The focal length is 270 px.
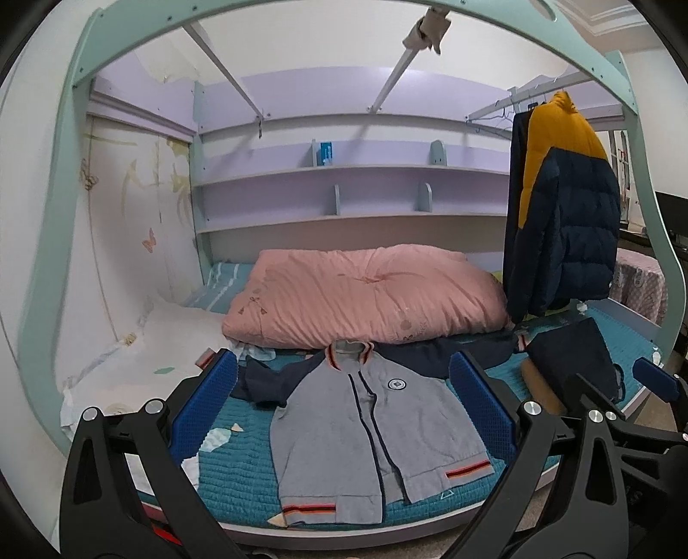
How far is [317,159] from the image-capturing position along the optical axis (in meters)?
1.15

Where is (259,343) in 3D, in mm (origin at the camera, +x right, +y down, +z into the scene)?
(-263, 205, 781)

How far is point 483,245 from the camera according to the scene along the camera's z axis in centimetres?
134.1

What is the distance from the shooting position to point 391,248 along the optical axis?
1.06 m

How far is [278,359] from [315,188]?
821 millimetres

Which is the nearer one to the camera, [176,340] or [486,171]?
[176,340]

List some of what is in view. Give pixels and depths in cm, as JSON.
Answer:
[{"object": "grey zip jacket", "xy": [369, 425], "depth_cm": 51.4}, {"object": "teal bedspread", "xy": [241, 468], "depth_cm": 38.8}, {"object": "pink quilt", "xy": [366, 296], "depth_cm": 82.1}]

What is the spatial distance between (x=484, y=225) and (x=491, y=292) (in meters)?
0.67

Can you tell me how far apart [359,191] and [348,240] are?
247 mm

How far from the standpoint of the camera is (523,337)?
72.3 centimetres

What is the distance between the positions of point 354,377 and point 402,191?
936 millimetres

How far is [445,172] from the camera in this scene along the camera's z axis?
1.22 meters

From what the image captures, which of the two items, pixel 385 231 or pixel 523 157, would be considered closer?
pixel 523 157

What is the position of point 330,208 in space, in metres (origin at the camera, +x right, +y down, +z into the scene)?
(-0.068, -0.338, 1.262)

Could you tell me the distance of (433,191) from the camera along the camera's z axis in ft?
4.10

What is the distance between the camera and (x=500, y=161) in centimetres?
124.1

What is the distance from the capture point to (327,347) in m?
0.77

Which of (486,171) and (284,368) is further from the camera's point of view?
(486,171)
